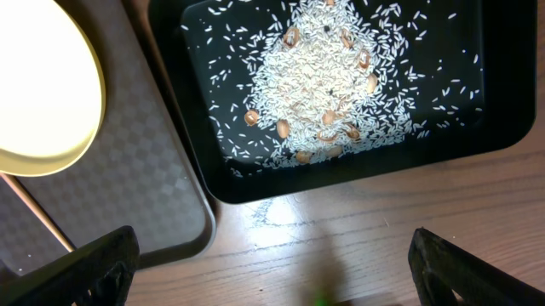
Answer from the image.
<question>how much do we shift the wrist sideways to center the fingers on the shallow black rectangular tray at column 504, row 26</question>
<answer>Right: 18.2 cm</answer>
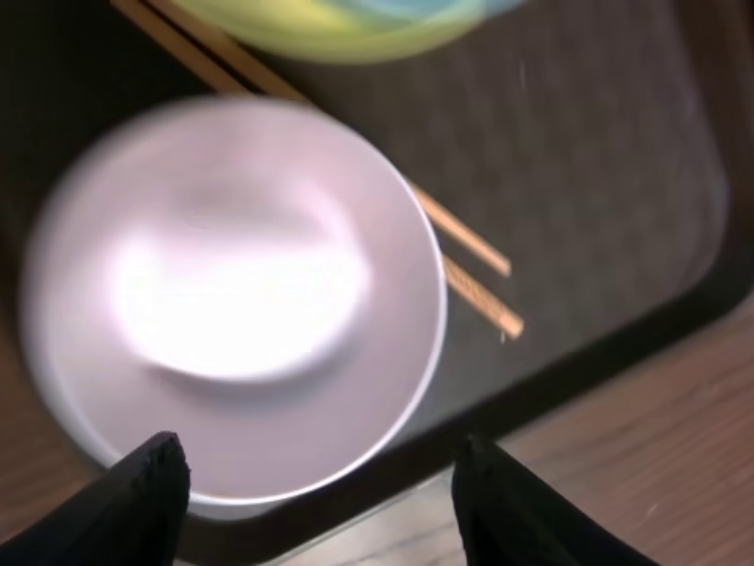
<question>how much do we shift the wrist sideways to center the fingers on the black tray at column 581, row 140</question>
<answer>Right: 11.2 cm</answer>
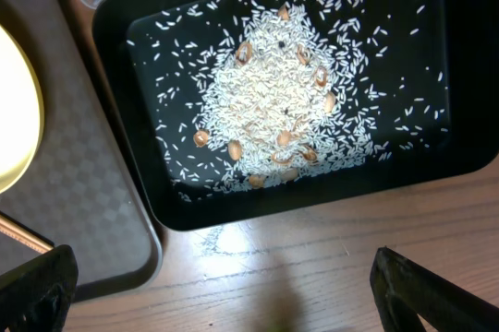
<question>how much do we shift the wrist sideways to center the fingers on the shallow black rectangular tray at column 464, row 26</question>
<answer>Right: 17.9 cm</answer>
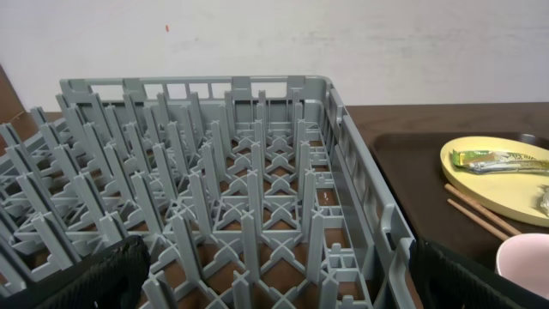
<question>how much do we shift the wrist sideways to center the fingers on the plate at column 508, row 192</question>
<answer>Right: 29.7 cm</answer>
